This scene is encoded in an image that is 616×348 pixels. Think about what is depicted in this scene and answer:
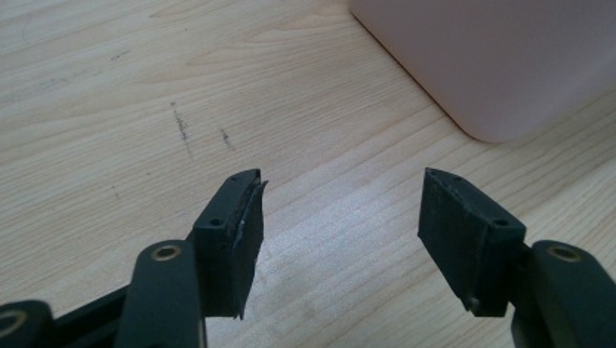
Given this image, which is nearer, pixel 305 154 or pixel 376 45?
pixel 305 154

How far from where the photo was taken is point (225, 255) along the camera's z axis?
72 mm

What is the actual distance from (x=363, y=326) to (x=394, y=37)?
0.159 metres

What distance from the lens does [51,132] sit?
186mm

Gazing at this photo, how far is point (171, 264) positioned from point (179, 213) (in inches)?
4.16

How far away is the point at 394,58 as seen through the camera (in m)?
0.203

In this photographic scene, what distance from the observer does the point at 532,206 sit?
6.31 inches

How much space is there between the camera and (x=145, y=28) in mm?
219

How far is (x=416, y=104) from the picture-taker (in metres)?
0.188

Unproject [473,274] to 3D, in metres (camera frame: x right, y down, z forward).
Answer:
(0.039, 0.024, 0.075)

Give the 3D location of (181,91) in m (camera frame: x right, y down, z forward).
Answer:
(-0.077, -0.051, 0.196)

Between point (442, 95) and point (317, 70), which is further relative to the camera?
point (317, 70)

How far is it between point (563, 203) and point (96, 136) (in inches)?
10.00

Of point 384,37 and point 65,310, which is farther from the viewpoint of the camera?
point 384,37

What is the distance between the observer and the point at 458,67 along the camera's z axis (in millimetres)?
162

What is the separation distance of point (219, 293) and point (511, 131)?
158mm

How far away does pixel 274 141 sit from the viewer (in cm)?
18.0
